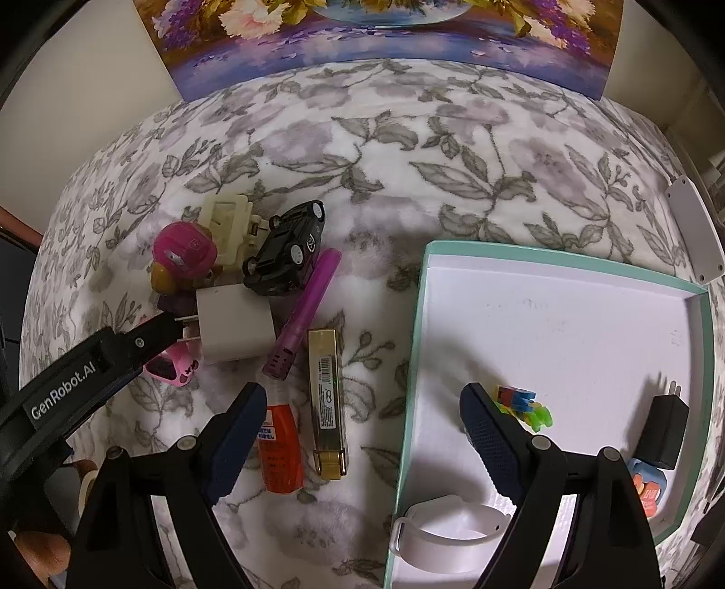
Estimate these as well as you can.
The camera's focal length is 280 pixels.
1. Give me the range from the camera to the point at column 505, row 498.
Approximately 4.8 in.
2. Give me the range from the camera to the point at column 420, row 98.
Approximately 7.7 in.
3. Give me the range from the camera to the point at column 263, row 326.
Approximately 5.7 in.
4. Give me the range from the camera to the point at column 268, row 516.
Approximately 5.4 in.
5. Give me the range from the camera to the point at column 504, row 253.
Approximately 5.2 in.
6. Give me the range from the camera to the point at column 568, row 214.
Approximately 6.1 in.
